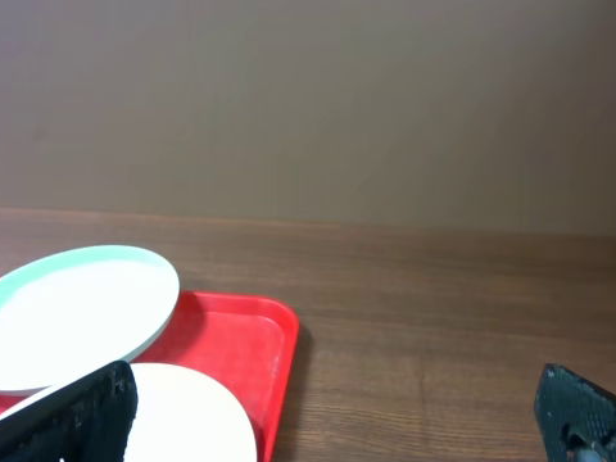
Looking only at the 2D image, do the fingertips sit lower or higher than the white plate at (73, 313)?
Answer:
lower
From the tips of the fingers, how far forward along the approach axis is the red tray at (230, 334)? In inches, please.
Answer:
around 9.5 inches
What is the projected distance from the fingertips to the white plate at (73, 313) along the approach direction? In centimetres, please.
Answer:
around 25.4 centimetres
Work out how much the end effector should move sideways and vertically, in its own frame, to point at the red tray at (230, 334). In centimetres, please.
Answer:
left by 10.1 centimetres, down by 18.1 centimetres
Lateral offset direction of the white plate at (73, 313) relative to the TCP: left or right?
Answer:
left
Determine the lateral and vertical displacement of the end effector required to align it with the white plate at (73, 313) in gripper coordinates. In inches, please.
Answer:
left by 10.0 inches, down by 6.6 inches
